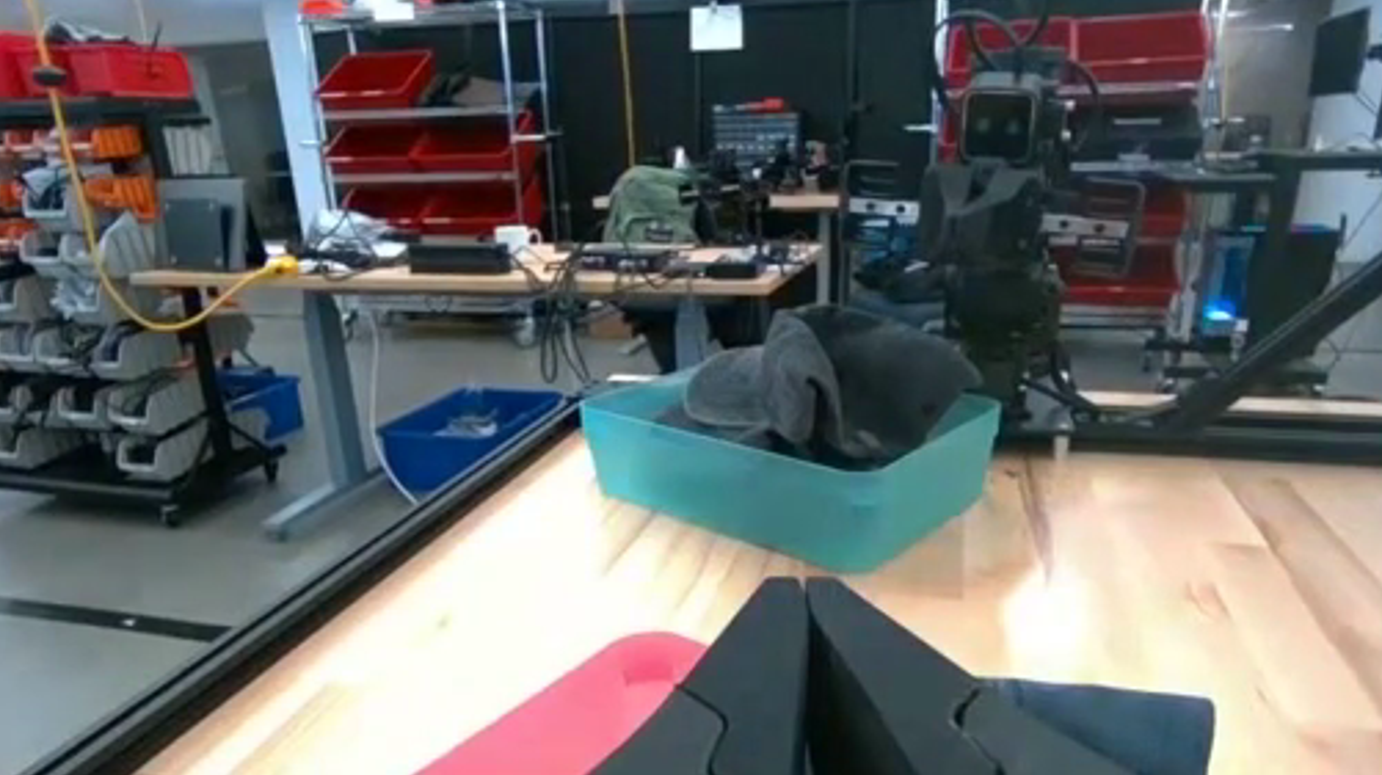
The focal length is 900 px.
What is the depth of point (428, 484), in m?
3.022
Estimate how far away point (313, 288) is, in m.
2.298
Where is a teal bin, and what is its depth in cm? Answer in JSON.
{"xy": [837, 517], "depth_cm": 52.4}
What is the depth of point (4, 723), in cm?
187.0
